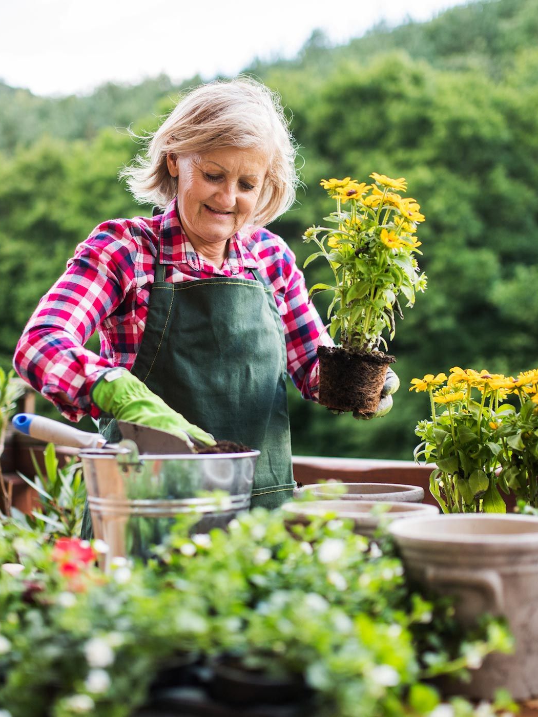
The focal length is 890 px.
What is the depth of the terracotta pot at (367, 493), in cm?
121.3
